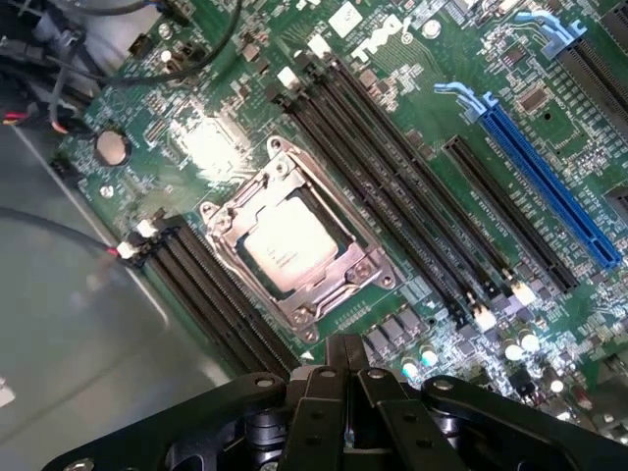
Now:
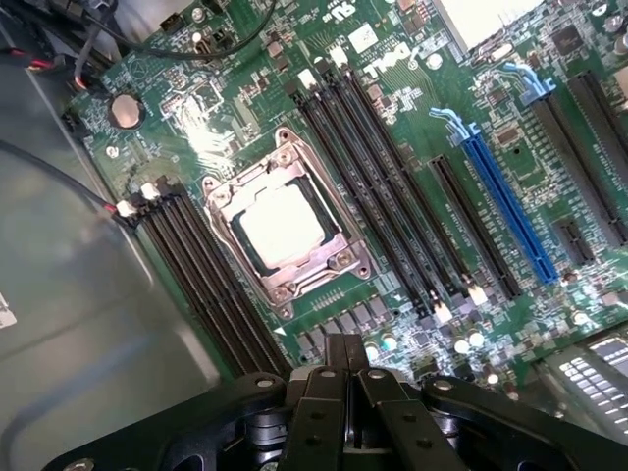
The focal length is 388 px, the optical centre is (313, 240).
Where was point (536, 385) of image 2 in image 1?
[611, 386]
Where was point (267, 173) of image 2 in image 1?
[264, 188]
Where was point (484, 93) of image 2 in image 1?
[497, 55]
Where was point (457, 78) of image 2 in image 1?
[462, 44]
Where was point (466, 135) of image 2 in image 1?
[482, 109]
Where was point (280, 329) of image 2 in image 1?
[306, 353]
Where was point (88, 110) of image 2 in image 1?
[77, 152]
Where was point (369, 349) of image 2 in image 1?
[407, 366]
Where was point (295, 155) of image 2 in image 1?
[292, 164]
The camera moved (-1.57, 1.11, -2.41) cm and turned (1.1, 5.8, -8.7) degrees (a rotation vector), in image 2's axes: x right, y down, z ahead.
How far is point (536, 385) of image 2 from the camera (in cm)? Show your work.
In image 1: (611, 386)
Lens distortion: small
Without the rotation = (611, 386) rotated by (-1.1, -5.8, 8.7) degrees = (531, 423)
Shift in y = 423 - 385 = 38 px
Pixels from centre = 423 - 240 = 183 px
Depth = (focal length × move down - pixels from centre × move ahead) / shift = (388 × 1.11 - 183 × (-2.41)) / 38 = (430.68 - (-441.03)) / 38 = 871.71 / 38 = 22.9 cm
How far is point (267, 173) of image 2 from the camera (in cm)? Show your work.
In image 1: (264, 188)
Lens distortion: small
Without the rotation = (264, 188) rotated by (-1.1, -5.8, 8.7) degrees = (232, 185)
Shift in x = 232 - 267 = -35 px
Pixels from centre = 232 - 313 = -81 px
Depth = (focal length × move right - pixels from centre × move ahead) / shift = (388 × (-1.57) - (-81) × (-2.41)) / (-35) = (-609.16 - 195.21) / (-35) = -804.37 / (-35) = 23.0 cm
